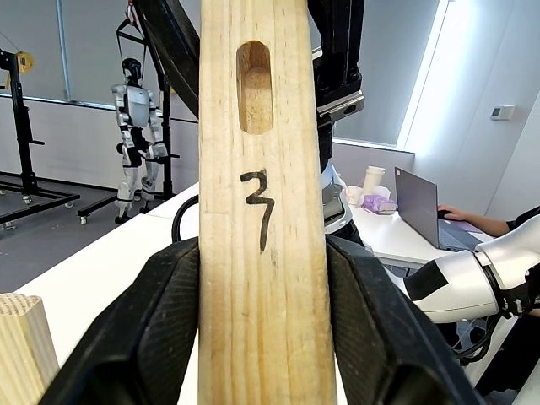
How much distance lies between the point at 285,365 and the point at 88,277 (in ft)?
1.996

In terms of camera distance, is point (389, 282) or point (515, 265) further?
point (515, 265)

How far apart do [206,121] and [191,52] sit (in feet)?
0.111

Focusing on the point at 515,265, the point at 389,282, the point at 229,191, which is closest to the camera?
the point at 389,282

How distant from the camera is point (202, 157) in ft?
0.291

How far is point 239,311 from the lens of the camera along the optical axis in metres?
0.078

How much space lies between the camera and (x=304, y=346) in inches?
3.00

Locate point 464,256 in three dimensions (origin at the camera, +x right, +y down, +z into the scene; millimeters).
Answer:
(238, 43, 314)

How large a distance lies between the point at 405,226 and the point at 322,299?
1.092 meters

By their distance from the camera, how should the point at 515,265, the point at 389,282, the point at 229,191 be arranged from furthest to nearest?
1. the point at 515,265
2. the point at 229,191
3. the point at 389,282

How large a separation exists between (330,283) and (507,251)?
0.327 metres

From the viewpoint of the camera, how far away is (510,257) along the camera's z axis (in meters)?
0.287

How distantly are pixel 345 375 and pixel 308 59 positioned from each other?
0.344 ft

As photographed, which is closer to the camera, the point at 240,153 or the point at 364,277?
the point at 364,277

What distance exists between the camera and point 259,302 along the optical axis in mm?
78

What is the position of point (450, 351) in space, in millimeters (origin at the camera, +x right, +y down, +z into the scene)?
(36, 26, 51)

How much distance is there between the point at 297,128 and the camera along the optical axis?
90 millimetres

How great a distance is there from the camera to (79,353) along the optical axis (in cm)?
5.0

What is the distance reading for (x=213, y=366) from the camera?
2.99 inches

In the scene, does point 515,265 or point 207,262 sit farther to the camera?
point 515,265

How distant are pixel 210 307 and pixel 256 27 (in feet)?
0.332

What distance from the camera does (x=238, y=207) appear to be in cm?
8.4

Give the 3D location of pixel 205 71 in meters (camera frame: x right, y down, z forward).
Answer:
(-0.023, -0.055, 0.094)
